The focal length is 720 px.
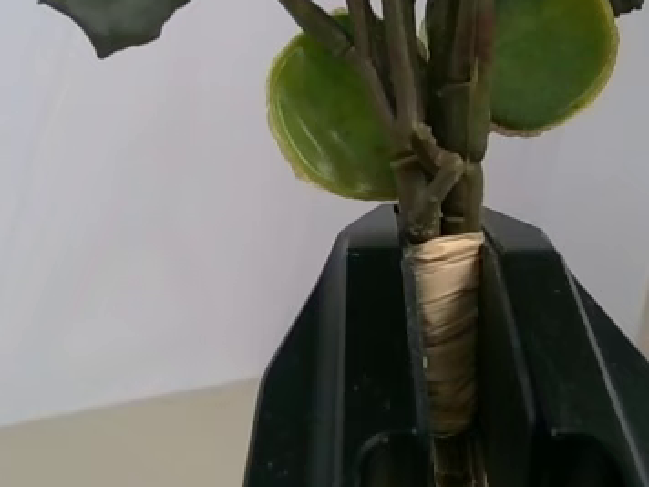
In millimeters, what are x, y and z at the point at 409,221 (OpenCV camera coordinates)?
(10, -3, 85)

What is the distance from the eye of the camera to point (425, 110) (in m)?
0.086

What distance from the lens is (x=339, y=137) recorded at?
94 mm

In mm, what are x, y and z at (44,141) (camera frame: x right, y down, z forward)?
(-228, -84, 589)

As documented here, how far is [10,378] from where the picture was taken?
24.67 inches

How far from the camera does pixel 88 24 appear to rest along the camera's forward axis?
0.339ft

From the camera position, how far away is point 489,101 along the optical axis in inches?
3.40

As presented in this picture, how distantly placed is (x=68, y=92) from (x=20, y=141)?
56mm

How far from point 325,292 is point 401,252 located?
0.035ft

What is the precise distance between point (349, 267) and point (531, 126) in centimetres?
3.1

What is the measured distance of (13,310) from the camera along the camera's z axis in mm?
611

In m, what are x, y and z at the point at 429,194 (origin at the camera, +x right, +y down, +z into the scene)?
(0.012, -0.006, 0.084)

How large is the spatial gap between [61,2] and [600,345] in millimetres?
86

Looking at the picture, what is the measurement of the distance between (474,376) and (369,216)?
0.91 inches

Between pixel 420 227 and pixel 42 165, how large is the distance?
56.7 cm

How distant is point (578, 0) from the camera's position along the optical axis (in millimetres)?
90

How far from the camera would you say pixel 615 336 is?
6.8cm

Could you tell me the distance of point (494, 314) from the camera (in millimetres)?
75
